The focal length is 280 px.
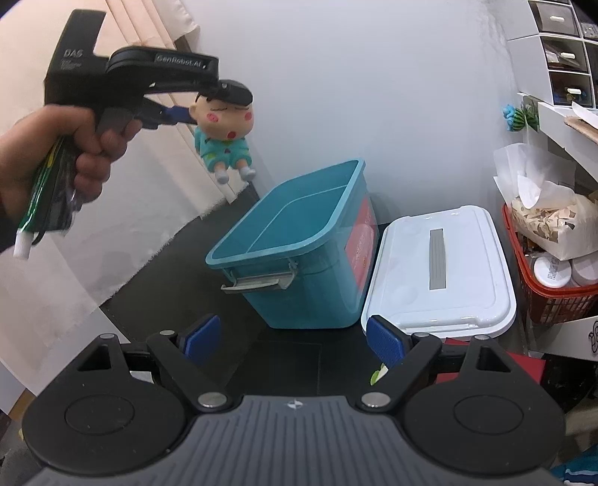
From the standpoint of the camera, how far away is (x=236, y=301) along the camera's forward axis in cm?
47.5

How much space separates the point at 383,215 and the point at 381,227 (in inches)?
2.44

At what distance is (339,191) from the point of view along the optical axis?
51.4cm

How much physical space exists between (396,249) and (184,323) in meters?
0.35

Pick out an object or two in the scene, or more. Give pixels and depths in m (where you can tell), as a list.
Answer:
- figurine (224, 127): 0.239 m
- open teal bin (299, 239)

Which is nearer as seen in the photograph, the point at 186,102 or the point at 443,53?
the point at 443,53

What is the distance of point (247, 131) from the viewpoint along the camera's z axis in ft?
0.83

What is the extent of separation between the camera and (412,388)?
6.2 centimetres

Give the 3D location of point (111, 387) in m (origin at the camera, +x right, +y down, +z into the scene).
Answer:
(-0.046, 0.034, 0.052)

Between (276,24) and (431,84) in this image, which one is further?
(276,24)

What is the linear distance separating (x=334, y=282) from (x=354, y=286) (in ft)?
0.14

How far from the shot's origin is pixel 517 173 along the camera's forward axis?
306 mm

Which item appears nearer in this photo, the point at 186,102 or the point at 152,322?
the point at 152,322

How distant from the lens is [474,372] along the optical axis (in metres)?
0.06

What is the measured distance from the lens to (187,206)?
45.9 centimetres

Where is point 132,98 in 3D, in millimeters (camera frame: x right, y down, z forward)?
(-123, -117, 160)

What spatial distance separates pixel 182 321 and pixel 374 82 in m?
0.52

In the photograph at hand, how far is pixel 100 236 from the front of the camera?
322 millimetres
